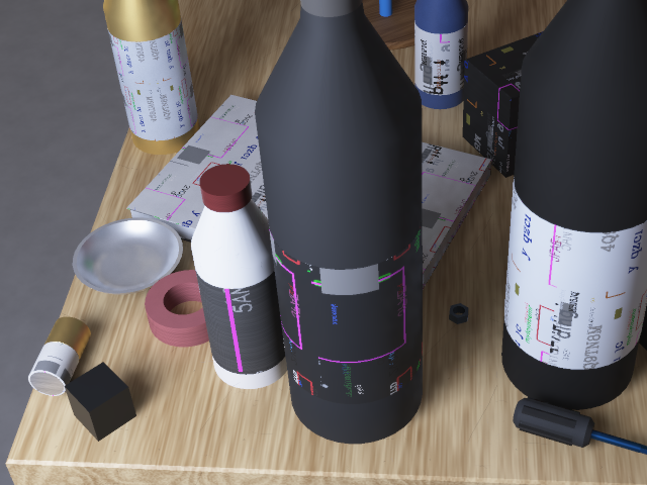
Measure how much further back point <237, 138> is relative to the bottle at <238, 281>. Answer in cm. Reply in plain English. It's 24.7 centimeters farther away.
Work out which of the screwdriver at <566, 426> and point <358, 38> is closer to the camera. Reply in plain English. Point <358, 38> is closer.
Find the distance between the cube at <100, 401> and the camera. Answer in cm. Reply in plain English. That's 71.3 centimeters.
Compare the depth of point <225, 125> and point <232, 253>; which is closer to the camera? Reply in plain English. It looks like point <232, 253> is nearer.
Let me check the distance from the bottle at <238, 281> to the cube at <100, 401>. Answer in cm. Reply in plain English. ~12.2 centimeters
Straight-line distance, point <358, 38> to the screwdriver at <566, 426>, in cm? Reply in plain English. About 29.1 centimeters.
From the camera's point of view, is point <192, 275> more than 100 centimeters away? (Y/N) N
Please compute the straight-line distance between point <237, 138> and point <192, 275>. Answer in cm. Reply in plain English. Looks like 16.5 centimeters.
